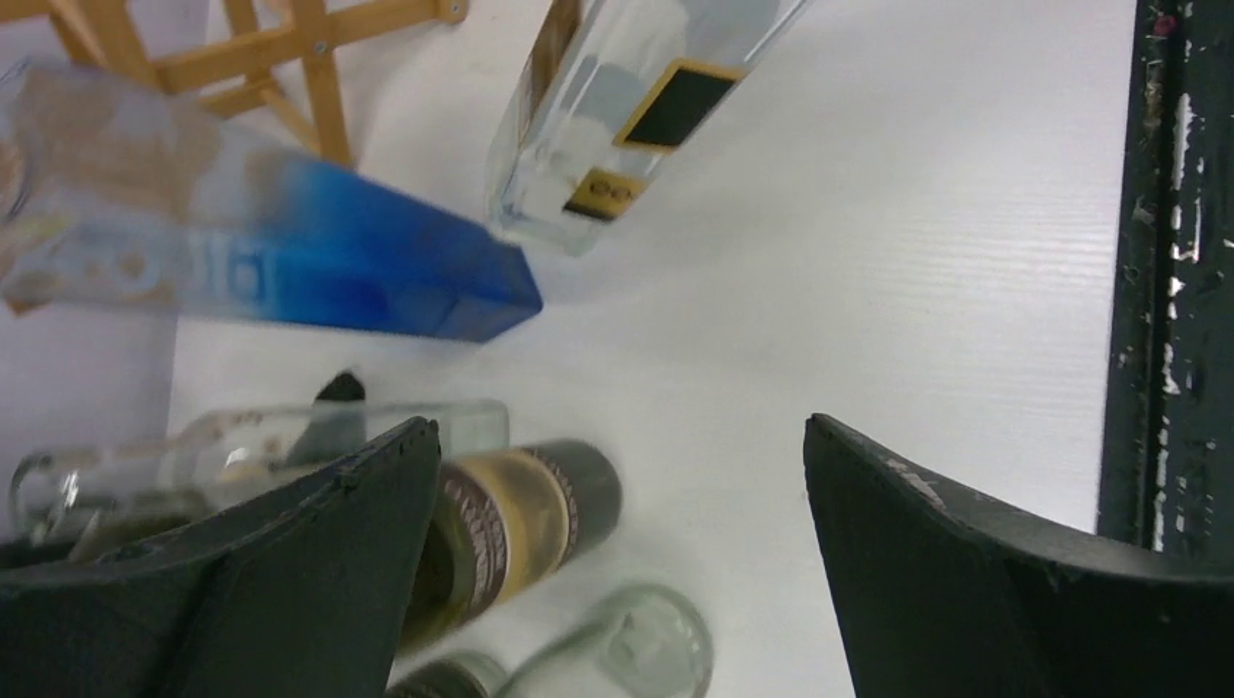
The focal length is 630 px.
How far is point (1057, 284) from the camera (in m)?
0.32
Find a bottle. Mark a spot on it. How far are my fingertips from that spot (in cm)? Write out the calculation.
Where the fingertips would meet: at (618, 429), depth ≈ 14.9 cm
Bottle: at (528, 500), depth ≈ 29.4 cm
Forward = object depth − fingertip depth = 29.4 − 14.9 = 14.5 cm
Right of the fingertips ≈ -4.4 cm
Down from the fingertips ≈ 5.2 cm
Total distance = √(forward² + right² + down²) = √(14.5² + (-4.4)² + 5.2²) = 16.0 cm
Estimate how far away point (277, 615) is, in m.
0.08
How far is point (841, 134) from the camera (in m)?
0.37
